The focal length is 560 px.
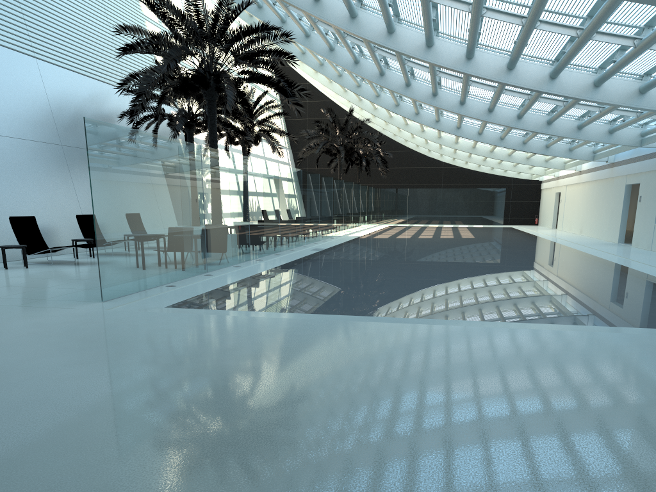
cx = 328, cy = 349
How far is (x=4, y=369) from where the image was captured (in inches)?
199

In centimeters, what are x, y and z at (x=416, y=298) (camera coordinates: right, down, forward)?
(147, -86, 932)

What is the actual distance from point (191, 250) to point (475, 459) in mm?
9339

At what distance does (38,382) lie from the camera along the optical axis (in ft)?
15.5

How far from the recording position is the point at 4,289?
32.3 feet

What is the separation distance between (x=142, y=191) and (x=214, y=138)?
20.2 feet

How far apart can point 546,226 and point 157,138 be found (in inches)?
1355

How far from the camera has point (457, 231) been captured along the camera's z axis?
32822 millimetres

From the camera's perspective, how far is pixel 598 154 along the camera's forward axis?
22832 mm

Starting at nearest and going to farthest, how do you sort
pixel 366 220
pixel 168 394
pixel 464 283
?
pixel 168 394
pixel 464 283
pixel 366 220

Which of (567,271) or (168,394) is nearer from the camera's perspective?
(168,394)

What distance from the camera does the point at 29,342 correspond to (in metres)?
6.07

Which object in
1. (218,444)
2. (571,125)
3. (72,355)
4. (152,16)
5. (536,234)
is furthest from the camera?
(536,234)

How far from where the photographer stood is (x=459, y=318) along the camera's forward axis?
303 inches

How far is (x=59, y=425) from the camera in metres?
3.81

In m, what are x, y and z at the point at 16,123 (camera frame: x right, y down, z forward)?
(-8.66, -6.30, 15.52)

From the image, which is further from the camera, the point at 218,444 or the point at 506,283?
the point at 506,283

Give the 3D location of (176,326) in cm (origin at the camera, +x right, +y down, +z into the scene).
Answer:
(-187, -29, 689)

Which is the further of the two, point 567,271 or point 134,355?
point 567,271

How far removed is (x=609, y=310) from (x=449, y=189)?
1389 inches

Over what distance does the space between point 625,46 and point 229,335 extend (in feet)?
32.1

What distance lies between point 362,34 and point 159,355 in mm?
10839

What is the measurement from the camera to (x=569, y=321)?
7.47 m
